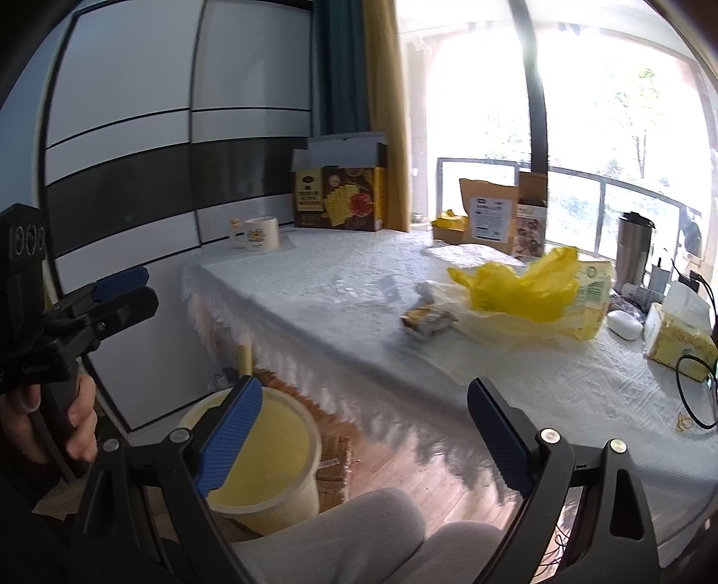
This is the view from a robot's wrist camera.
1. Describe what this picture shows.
A cloth-covered table by a bright window holds boxes, a mug, a yellow plastic bag and other items, with a pale bucket on the floor beside it and black gripper parts in the foreground.
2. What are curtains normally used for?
They are used to cover a window to block light or give privacy.
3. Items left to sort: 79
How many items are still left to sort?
There are 79 items left to sort.
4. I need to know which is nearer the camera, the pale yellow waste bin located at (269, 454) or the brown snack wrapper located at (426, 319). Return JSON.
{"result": "brown snack wrapper"}
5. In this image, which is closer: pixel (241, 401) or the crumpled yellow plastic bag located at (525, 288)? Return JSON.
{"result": "pixel (241, 401)"}
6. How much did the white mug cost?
Can't tell from the photo.
